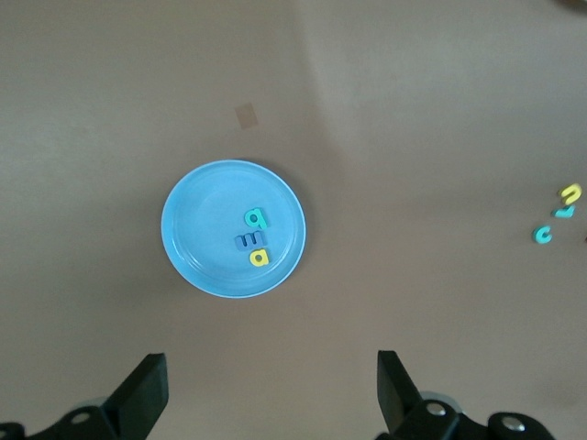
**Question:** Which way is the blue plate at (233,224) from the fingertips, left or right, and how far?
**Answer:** 8.0 centimetres to the left

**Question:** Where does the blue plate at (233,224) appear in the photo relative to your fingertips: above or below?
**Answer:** above

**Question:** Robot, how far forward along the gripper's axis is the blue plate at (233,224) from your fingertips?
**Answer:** 34.8 centimetres

